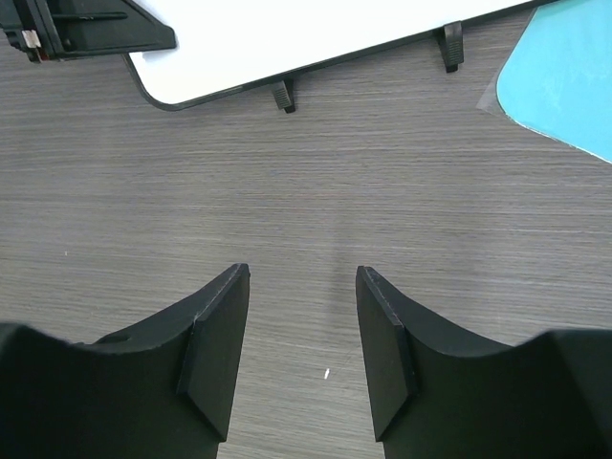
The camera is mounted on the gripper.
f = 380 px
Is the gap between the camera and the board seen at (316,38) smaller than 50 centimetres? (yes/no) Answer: Yes
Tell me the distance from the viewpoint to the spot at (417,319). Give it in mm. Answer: 90 millimetres
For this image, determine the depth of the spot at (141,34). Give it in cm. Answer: 27.0 centimetres
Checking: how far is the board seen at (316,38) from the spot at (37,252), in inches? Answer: 13.6 inches
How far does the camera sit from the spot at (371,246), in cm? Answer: 30.7 centimetres
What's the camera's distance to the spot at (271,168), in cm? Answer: 33.8 centimetres
